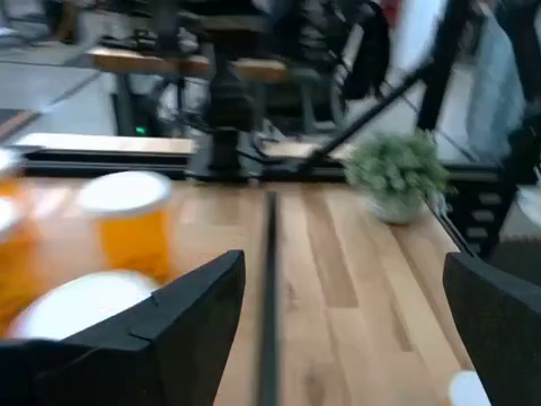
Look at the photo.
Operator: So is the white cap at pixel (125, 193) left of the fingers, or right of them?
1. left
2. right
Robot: 1
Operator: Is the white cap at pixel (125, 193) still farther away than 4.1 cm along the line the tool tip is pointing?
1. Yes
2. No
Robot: 1
